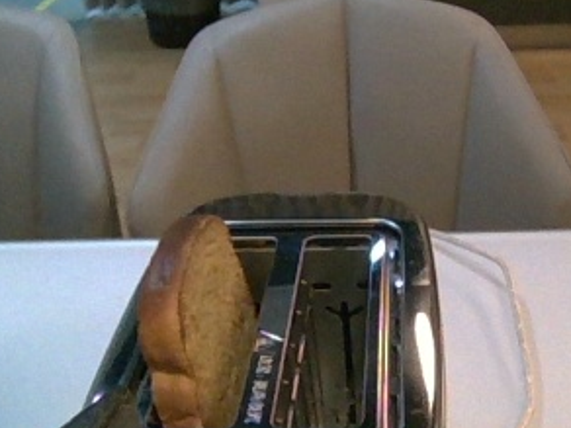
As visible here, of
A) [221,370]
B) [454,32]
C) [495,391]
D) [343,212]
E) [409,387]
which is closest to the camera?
[409,387]

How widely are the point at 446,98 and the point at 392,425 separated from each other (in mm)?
650

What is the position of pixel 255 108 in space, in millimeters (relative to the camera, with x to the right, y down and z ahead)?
(-32, -121, 917)

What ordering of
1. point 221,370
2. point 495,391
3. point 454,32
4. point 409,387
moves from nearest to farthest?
1. point 409,387
2. point 221,370
3. point 495,391
4. point 454,32

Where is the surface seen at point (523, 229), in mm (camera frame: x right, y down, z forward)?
(265, 17, 844)

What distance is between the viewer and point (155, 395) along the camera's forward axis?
32.8cm

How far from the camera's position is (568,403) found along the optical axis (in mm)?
553

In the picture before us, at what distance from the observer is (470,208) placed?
2.931ft

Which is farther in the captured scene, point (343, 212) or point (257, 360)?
point (343, 212)

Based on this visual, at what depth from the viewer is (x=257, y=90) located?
36.05 inches

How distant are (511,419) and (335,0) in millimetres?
568

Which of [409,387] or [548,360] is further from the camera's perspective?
[548,360]

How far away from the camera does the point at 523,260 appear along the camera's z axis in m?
0.72

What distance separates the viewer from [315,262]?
42.9 centimetres

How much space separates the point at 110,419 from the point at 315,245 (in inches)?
13.26

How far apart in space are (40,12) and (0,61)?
0.07 metres

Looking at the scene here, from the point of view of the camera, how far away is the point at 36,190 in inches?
38.95

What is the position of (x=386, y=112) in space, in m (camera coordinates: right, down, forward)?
(0.121, -0.120, 0.922)

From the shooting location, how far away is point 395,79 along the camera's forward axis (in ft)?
3.00

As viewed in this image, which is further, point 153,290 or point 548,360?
point 548,360

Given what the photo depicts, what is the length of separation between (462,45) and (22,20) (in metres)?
0.52

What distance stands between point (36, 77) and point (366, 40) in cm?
39.1

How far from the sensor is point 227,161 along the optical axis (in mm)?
909
